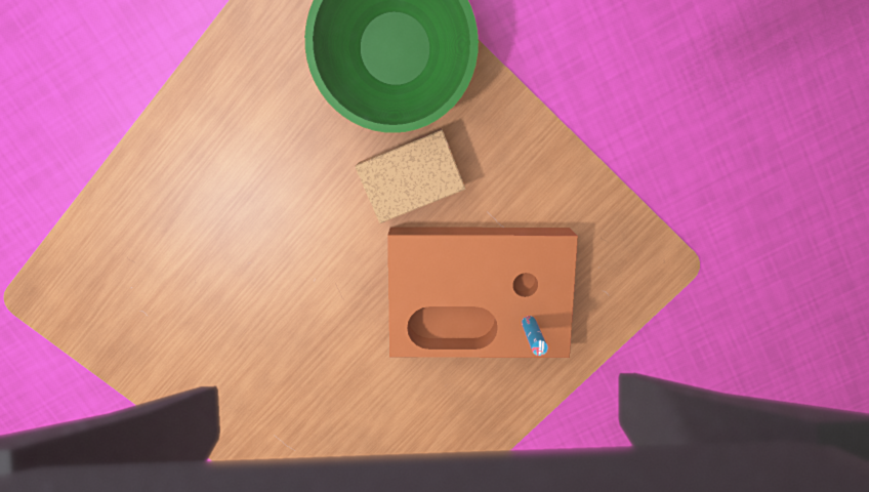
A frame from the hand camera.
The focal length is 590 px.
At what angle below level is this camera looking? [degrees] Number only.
75
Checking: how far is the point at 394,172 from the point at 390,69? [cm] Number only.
6.6
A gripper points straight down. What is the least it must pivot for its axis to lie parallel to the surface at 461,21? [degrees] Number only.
26
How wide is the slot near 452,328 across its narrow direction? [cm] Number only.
3.1
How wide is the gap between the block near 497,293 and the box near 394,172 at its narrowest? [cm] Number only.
0.9
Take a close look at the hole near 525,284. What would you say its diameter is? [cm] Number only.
1.7
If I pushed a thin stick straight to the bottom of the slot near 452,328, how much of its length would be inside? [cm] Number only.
1.9
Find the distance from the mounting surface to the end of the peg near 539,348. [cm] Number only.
4.2
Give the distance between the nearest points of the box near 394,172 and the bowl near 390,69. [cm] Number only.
1.4
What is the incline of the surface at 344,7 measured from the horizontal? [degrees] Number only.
53
